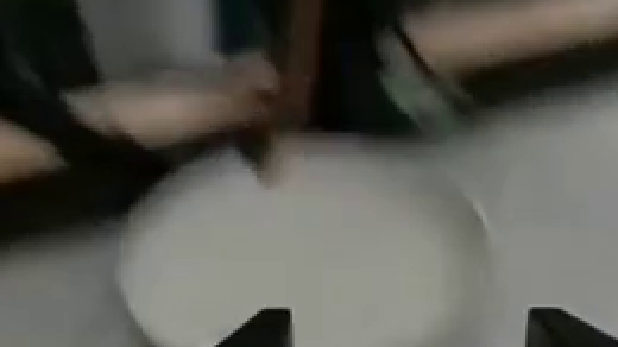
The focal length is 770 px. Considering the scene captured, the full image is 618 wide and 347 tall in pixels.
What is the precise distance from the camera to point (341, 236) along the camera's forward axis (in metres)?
0.44

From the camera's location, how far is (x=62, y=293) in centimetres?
42.8

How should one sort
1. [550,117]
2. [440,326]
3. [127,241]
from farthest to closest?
[550,117] → [127,241] → [440,326]

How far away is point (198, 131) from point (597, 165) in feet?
0.90

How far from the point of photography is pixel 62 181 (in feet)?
1.64

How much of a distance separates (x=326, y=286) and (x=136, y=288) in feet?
0.33

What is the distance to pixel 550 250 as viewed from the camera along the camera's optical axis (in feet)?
1.41

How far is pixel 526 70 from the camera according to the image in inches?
23.43

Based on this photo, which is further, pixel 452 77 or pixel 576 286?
pixel 452 77

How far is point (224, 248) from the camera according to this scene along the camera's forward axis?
1.440 ft

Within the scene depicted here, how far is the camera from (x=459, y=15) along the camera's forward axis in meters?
0.71

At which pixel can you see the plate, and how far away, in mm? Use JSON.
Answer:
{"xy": [300, 257], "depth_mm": 431}

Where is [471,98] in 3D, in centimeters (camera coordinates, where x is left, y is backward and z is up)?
(-12.0, -56.3, 5.5)

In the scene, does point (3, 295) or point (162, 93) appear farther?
point (162, 93)

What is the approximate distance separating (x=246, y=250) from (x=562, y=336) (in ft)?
1.16

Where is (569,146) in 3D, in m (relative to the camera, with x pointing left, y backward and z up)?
(-0.179, -0.521, 0.019)

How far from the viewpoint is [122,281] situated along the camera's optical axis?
395 mm

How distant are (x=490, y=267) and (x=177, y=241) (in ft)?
0.58
